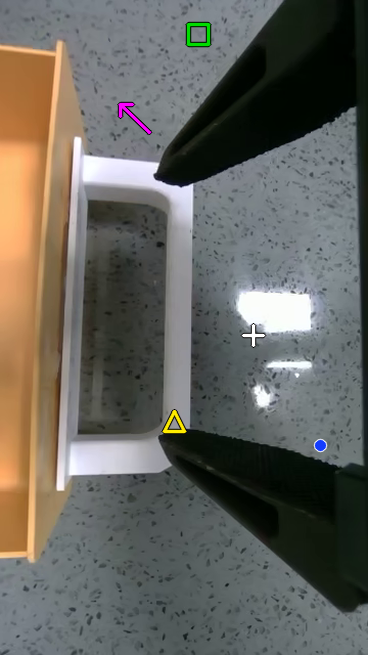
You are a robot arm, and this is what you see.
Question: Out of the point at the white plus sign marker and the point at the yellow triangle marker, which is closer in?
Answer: The point at the yellow triangle marker.

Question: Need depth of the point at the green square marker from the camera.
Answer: Depth: 209 millimeters.

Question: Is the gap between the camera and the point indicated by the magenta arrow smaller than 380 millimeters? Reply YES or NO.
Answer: YES

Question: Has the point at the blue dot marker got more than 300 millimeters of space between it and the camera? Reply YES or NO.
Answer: NO

